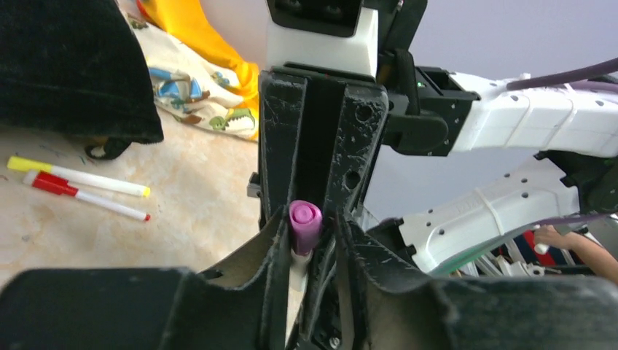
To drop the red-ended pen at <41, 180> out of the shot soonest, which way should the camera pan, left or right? right
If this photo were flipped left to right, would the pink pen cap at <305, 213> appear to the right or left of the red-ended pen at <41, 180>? left
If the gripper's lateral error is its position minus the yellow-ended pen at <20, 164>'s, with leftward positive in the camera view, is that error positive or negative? negative
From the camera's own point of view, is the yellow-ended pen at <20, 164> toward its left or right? left
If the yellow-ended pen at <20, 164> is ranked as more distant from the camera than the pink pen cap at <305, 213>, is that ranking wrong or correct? correct
